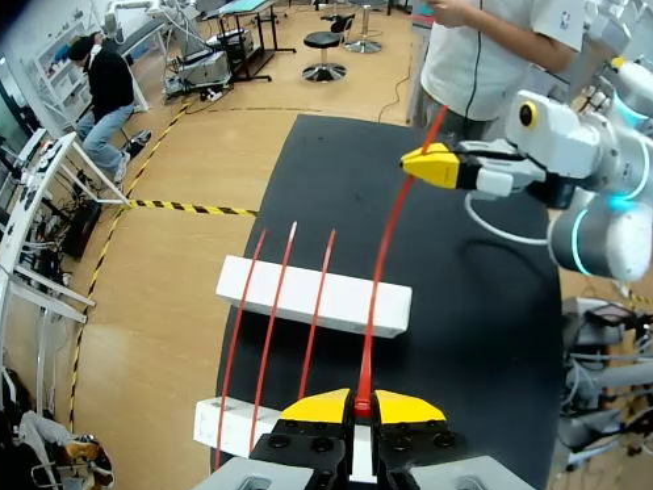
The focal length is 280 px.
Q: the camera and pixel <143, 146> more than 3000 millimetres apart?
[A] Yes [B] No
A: [B] No
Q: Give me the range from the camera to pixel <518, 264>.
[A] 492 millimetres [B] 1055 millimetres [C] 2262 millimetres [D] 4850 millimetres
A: [A] 492 millimetres
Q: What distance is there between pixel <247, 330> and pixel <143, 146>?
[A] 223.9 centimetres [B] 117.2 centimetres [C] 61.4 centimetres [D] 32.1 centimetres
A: [A] 223.9 centimetres
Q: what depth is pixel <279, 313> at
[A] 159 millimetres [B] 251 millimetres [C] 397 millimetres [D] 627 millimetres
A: [C] 397 millimetres
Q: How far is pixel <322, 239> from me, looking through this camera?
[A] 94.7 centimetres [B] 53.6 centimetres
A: [B] 53.6 centimetres
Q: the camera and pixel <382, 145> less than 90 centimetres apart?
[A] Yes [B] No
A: [A] Yes
